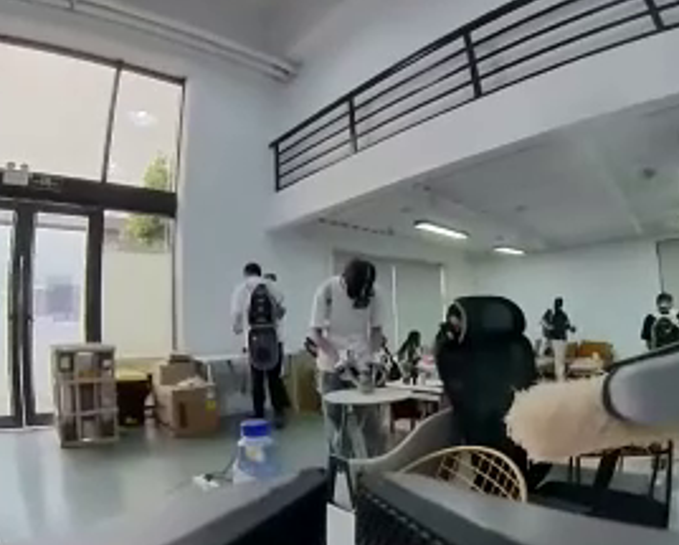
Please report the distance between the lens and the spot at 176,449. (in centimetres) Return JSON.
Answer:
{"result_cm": 293.1}
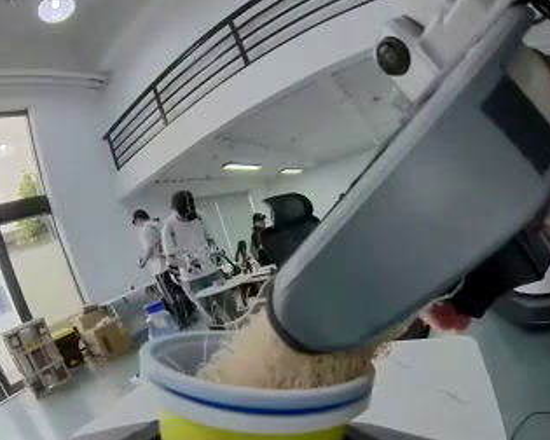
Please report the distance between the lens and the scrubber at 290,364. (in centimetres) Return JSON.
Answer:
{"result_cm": 5.7}
